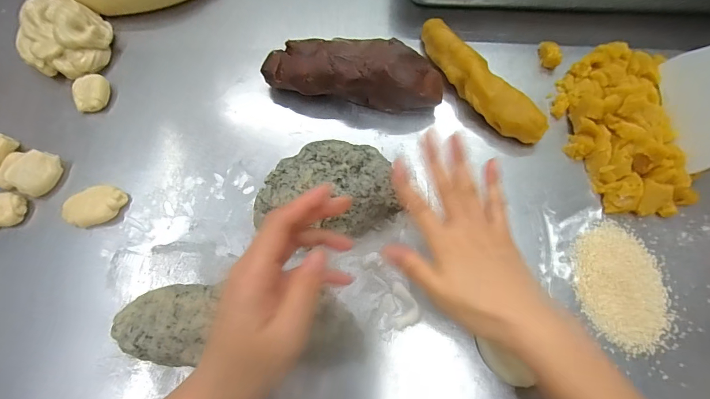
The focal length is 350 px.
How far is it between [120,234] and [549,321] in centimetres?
38.8

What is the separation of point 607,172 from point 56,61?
62.3 centimetres

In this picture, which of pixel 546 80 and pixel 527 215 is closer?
pixel 527 215

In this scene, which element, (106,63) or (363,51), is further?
(106,63)

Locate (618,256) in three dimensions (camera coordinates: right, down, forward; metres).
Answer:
(0.250, 0.054, 0.330)

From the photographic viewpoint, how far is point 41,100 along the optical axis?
0.421 meters

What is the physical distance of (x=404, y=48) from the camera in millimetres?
366

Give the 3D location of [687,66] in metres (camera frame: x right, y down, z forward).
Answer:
(0.345, -0.139, 0.361)

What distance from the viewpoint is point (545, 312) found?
9.20 inches

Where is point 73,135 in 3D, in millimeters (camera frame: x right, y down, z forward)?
(-320, -72, 395)

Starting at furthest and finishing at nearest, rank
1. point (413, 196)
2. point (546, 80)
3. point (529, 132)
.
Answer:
point (546, 80) → point (529, 132) → point (413, 196)

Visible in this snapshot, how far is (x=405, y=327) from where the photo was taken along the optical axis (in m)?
0.319

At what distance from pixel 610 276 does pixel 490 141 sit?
0.175 m

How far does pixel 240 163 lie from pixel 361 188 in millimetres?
146

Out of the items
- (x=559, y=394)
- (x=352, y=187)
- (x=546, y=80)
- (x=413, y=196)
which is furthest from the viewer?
(x=546, y=80)

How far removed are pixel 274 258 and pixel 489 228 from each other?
17.5 centimetres

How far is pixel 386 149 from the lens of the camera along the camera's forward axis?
38.6 cm

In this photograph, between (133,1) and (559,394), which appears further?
(133,1)

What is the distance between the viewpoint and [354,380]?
0.306 meters

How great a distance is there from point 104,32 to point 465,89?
441 millimetres

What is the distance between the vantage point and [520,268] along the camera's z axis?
25.9 cm

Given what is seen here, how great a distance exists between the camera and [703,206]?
352mm

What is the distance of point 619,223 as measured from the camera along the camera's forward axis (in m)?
0.348
